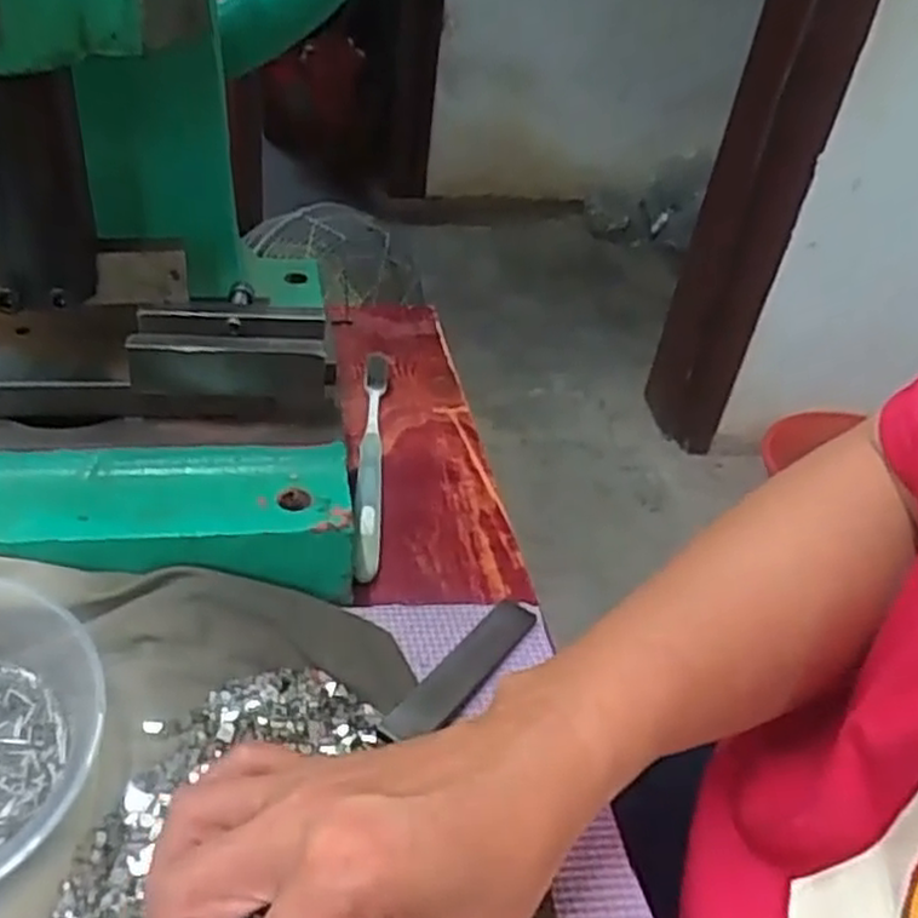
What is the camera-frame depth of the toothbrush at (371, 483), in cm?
48.6
